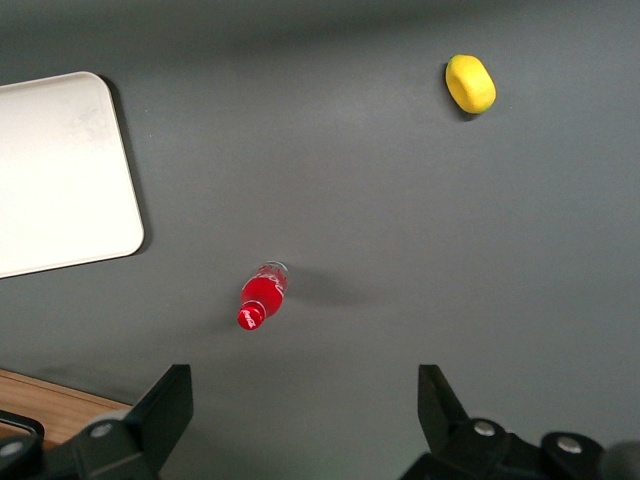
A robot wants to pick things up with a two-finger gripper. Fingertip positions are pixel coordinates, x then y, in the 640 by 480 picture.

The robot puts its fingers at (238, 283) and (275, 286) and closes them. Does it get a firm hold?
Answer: No

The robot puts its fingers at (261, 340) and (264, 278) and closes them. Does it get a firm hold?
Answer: Yes

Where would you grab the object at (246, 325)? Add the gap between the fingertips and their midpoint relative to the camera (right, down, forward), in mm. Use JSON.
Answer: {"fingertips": [[236, 287], [275, 328]], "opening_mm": 66, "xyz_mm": [-79, 78, 444]}

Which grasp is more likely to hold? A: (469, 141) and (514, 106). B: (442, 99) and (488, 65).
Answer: B

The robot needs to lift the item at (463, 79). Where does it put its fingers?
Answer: [[454, 114], [478, 55]]

